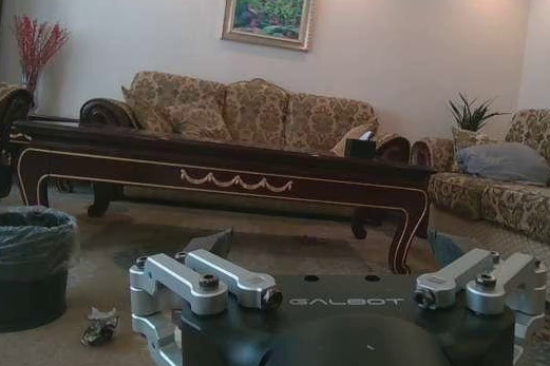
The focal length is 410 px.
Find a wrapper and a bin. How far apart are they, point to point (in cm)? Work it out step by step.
Wrapper: at (98, 326), depth ≈ 98.5 cm
Bin: at (21, 263), depth ≈ 98.3 cm
Difference in the image plane ≈ 24.0 cm
Depth difference = 98.5 - 98.3 = 0.2 cm
Straight-line distance = √(difference in the image plane² + depth difference²) = √(24.0² + 0.2²) = 24.0 cm
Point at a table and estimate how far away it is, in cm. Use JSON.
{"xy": [212, 169], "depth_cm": 159.9}
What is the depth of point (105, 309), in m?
1.155
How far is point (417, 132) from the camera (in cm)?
375.3
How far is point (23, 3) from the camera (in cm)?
325.6
